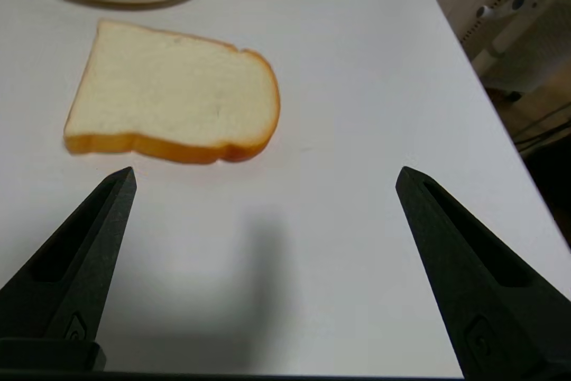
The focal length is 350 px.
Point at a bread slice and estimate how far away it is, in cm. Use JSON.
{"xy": [174, 92], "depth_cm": 23.5}
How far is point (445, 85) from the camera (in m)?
0.348
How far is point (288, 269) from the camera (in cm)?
21.1
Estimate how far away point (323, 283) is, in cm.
21.1
